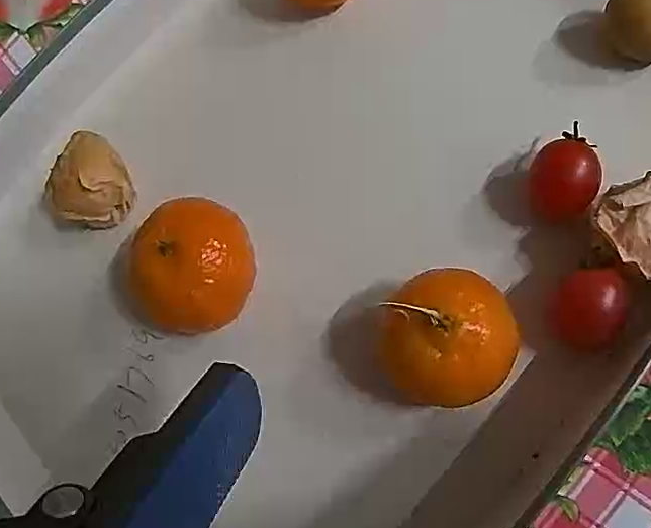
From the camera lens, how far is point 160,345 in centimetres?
19.4

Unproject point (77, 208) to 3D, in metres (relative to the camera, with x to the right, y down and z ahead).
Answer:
(-0.082, -0.015, 0.193)

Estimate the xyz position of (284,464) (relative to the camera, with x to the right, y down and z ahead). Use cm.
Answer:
(-1.4, 5.8, 17.6)

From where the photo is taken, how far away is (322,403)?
0.18 m

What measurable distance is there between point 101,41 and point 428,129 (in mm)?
126

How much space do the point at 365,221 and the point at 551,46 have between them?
0.285 feet

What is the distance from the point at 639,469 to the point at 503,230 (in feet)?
0.27

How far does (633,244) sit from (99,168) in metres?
0.16

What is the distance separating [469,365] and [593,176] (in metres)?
0.06

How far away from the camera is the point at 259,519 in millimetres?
174

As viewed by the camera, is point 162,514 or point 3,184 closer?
point 162,514

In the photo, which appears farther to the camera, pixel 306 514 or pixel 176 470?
pixel 306 514

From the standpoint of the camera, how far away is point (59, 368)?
0.20 metres

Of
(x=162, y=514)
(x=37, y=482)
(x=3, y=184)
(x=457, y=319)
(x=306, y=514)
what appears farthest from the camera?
(x=3, y=184)

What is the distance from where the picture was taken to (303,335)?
184 millimetres

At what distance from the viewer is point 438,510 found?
0.16 m

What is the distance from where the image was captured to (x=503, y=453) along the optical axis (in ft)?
0.54

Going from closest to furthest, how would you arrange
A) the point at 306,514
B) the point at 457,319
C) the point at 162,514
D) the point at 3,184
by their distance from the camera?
the point at 162,514
the point at 457,319
the point at 306,514
the point at 3,184

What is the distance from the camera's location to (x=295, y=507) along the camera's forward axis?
173 millimetres

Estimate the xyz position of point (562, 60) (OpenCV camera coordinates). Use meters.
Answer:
(0.077, -0.068, 0.189)

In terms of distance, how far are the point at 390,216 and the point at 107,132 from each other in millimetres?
113

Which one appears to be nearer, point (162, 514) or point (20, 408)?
point (162, 514)

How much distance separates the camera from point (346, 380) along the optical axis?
7.02 inches
